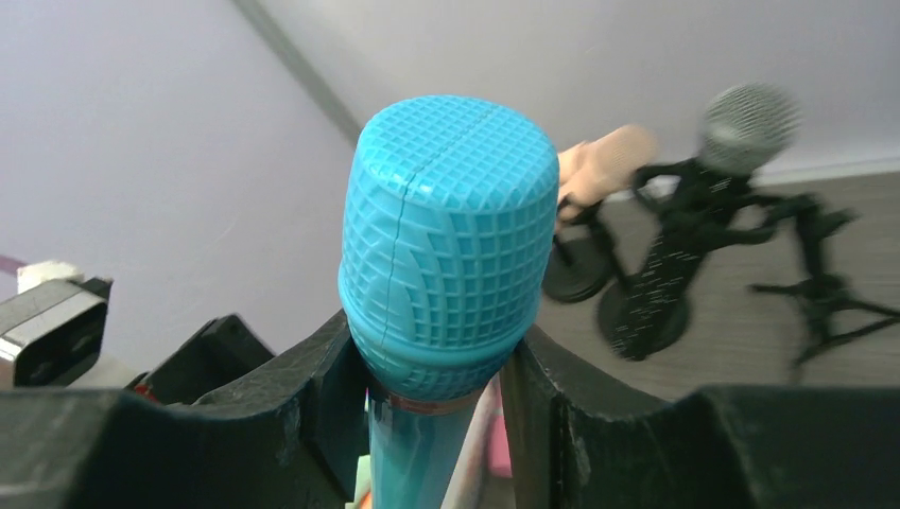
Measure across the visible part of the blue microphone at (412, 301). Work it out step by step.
Real span ≈ 4.4 cm
Edges: (340, 293), (535, 316)
Apparent span = sqrt((535 - 340)^2 + (316 - 293)^2) = 196 px
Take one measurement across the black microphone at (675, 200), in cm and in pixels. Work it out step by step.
Real span ≈ 7.9 cm
Edges: (641, 169), (726, 245)
Apparent span = sqrt((726 - 641)^2 + (245 - 169)^2) = 114 px
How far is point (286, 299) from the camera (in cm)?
80.8
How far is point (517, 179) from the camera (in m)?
0.082
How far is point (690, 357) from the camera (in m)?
0.497
